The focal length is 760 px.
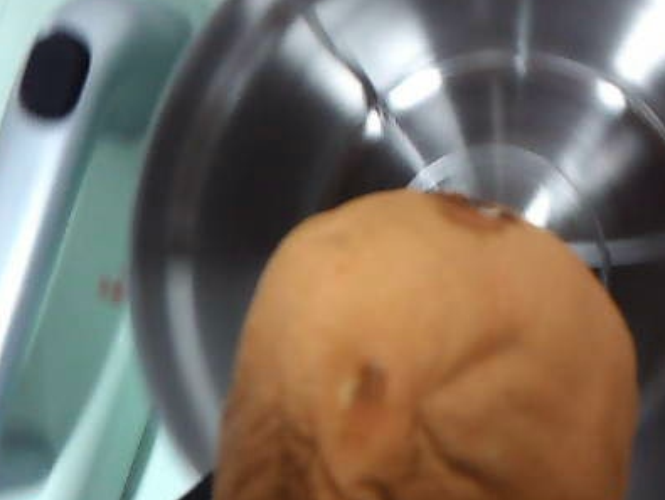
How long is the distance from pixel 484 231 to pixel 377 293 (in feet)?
0.04

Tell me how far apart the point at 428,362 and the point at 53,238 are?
145mm

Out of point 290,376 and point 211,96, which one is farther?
point 211,96

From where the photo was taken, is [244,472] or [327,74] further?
[327,74]

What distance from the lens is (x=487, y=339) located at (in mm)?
73

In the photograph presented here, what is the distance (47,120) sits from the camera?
18.8cm

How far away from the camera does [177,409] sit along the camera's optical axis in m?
0.17

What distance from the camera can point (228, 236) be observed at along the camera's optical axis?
173 mm

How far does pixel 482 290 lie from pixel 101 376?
0.588 ft

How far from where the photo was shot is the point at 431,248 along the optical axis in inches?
3.08

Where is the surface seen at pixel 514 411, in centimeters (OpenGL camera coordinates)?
(1.7, -1.6, -7.1)

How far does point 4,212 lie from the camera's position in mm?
193

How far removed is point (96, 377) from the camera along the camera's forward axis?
230 mm

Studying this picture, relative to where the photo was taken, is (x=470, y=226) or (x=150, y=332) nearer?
(x=470, y=226)

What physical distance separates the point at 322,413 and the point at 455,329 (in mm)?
16

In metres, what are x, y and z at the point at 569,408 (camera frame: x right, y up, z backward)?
(0.023, -0.016, -0.073)

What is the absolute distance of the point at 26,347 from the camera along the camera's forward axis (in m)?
0.20

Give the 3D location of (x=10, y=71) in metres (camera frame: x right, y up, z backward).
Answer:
(-0.092, 0.051, -0.229)

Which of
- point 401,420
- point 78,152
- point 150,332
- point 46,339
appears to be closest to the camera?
point 401,420

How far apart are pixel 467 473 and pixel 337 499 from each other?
13mm

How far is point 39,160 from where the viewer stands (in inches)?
7.45

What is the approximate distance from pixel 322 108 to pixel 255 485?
0.382 feet

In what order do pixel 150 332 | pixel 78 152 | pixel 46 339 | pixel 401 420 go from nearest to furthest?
pixel 401 420
pixel 150 332
pixel 78 152
pixel 46 339
